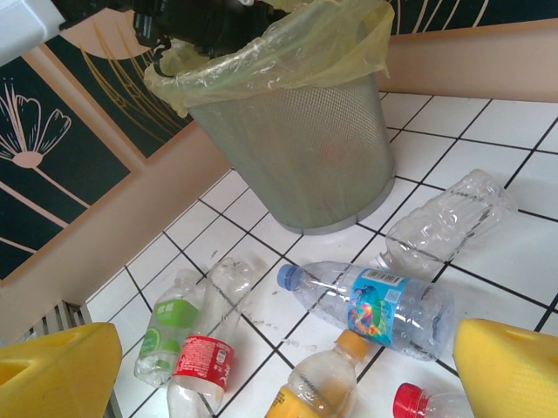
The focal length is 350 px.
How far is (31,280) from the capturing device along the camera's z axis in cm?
66.4

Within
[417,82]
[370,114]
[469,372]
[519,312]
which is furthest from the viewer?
[417,82]

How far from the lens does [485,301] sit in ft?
1.119

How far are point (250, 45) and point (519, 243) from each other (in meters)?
0.341

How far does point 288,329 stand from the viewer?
0.422m

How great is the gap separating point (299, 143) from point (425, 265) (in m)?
0.201

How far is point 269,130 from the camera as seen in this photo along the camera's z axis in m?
0.376

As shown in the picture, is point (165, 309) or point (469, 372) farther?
point (165, 309)

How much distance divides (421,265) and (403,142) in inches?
9.67

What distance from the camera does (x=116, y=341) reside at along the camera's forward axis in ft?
0.304

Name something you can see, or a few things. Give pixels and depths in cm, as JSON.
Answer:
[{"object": "red-label bottle", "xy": [199, 370], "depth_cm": 37.0}, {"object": "orange-capped bottle", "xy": [318, 387], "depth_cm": 30.4}, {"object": "blue-label bottle", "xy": [377, 306], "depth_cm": 31.8}, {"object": "green-label bottle", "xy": [166, 335], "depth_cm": 43.3}]

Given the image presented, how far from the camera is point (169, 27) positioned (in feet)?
1.030

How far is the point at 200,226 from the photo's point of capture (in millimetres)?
664

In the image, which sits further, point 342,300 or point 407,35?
point 407,35

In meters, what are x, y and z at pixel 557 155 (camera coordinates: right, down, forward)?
(0.341, -0.070, 0.416)

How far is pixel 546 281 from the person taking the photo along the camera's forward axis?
32.9 cm

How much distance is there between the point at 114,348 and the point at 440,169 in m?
0.491

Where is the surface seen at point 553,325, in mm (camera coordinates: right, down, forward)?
(244, 100, 303)
